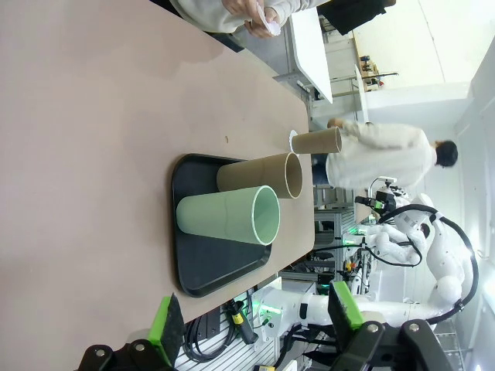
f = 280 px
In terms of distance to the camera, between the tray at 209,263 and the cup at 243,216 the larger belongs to the tray.
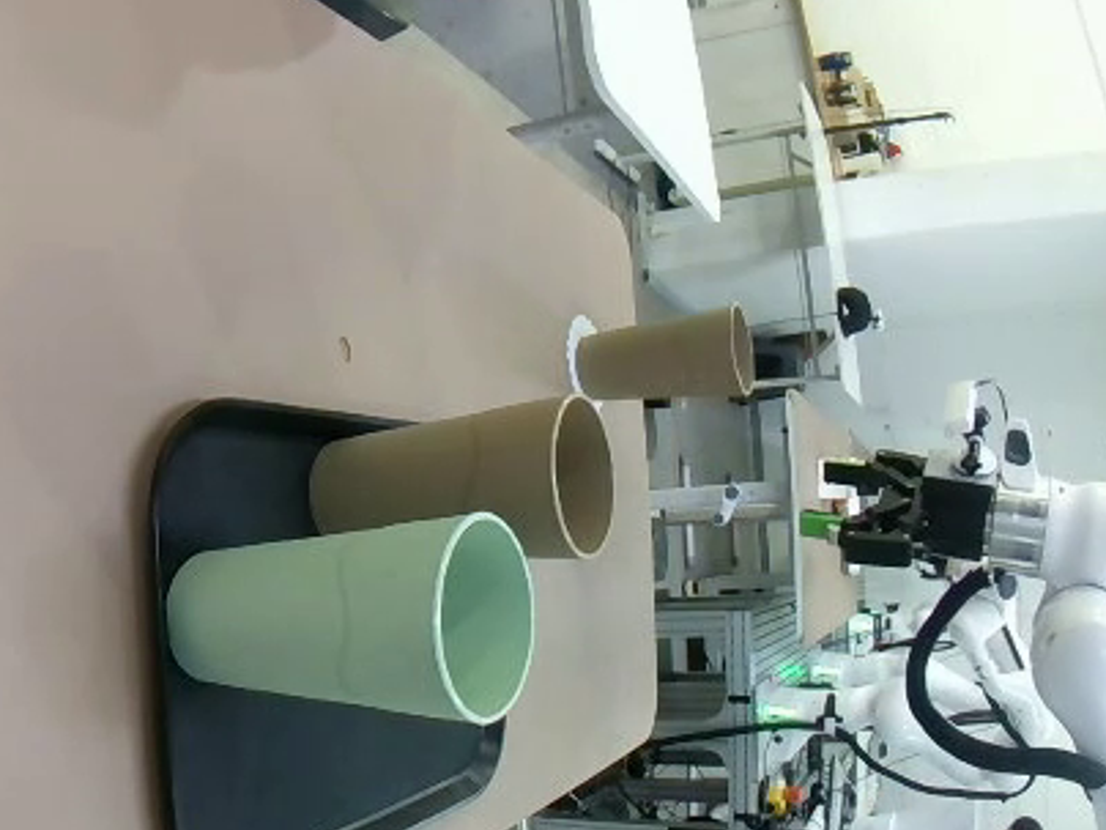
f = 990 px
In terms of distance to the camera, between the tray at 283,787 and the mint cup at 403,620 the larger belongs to the tray.
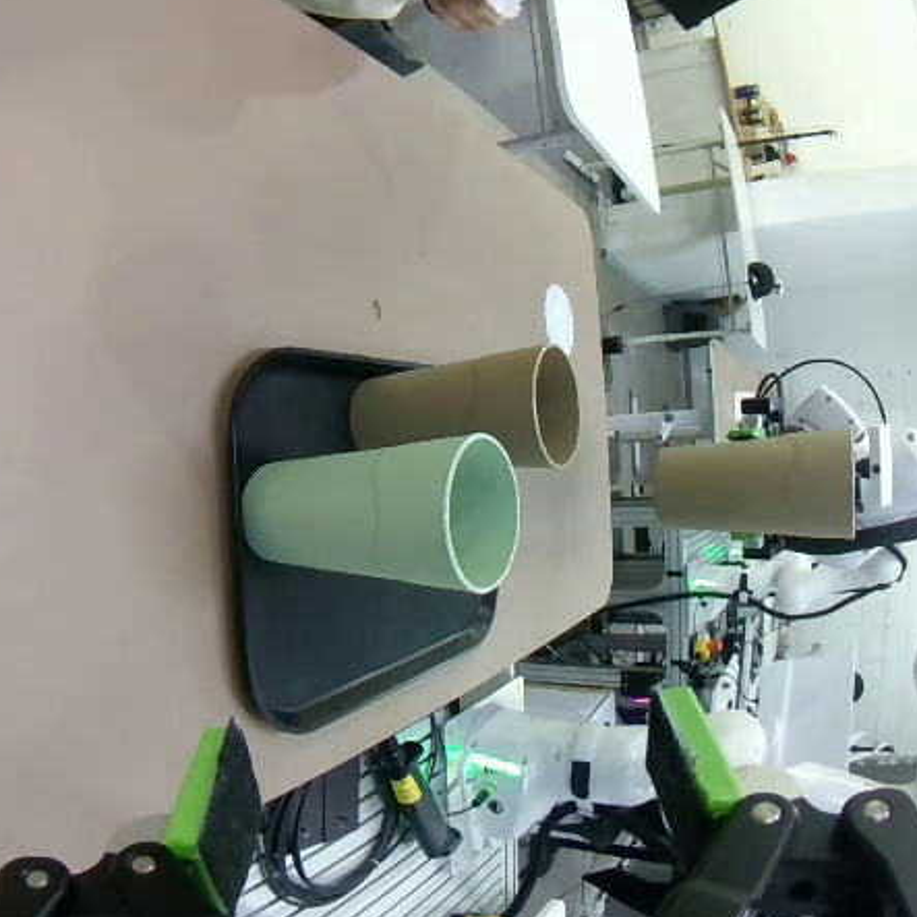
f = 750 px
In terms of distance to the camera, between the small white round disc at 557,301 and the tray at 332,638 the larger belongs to the small white round disc.
